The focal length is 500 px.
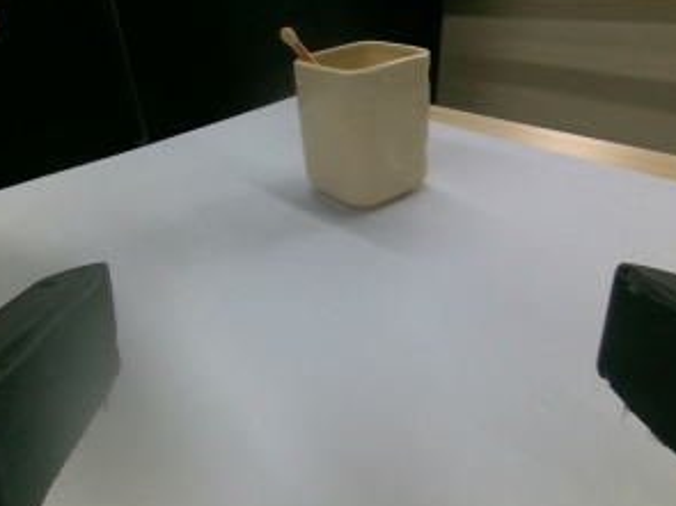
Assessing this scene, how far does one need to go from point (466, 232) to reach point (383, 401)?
16.2 cm

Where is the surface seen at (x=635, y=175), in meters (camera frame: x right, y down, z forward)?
(0.236, -0.062, 0.407)

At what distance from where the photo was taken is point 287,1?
95.1cm

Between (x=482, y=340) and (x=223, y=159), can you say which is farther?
(x=223, y=159)

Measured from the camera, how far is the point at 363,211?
39.5 cm

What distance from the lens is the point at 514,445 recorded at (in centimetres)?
21.4

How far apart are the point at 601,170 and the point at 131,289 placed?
0.379 m

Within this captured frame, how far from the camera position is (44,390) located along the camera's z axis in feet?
0.212

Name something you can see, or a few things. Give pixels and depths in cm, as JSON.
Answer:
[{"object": "wooden stick-like handle", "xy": [296, 44], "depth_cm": 37.4}, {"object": "cup", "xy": [363, 122], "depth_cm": 35.1}]

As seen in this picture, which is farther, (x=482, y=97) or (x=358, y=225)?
(x=482, y=97)

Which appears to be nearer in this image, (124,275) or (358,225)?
(124,275)

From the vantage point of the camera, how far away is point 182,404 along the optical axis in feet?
0.805

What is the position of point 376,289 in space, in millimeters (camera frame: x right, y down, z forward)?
(23, 22, 310)

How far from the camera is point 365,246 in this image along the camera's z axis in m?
0.353

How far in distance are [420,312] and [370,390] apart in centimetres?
6.4

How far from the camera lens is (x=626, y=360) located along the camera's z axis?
0.285ft

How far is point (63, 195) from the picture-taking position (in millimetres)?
472

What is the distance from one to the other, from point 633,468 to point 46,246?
0.409 metres
